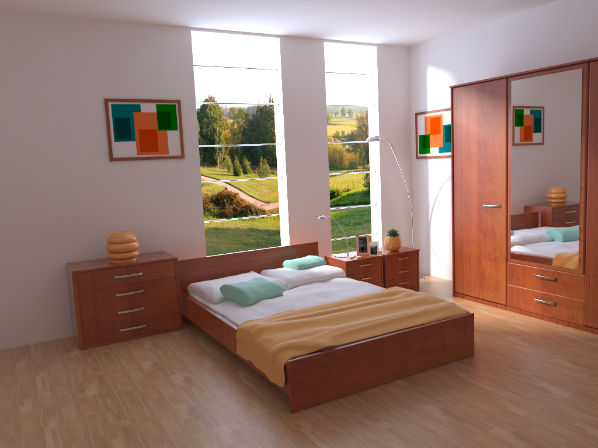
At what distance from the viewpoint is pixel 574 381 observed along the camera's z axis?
3057 millimetres

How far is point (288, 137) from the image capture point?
518 cm

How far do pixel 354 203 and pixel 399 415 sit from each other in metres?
5.12

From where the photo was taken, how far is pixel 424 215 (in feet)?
19.4

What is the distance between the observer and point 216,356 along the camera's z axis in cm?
372

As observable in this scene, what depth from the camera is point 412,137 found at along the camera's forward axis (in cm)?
596

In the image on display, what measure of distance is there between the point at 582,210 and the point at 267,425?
109 inches

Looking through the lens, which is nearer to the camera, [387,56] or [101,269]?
[101,269]

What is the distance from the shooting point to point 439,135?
18.3 ft

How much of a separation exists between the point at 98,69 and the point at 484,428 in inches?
151

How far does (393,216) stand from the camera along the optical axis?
5.94 metres

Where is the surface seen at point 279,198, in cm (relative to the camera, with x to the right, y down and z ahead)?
(-20, -26, 538)

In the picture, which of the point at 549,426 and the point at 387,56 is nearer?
the point at 549,426

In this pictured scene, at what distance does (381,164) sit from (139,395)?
3.67m

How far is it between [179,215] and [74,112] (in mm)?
1216

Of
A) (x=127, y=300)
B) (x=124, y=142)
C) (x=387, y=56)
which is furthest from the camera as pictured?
(x=387, y=56)

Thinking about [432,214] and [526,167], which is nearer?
[526,167]

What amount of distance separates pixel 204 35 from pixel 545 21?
3001mm

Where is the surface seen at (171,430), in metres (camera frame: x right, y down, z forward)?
(-0.67, 1.08, 2.71)

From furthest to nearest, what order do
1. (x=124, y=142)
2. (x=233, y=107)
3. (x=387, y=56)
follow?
(x=233, y=107), (x=387, y=56), (x=124, y=142)

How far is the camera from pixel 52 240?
419cm

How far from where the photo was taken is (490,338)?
3.84 m

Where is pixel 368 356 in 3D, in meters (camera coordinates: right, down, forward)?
(0.41, 0.78, 3.06)
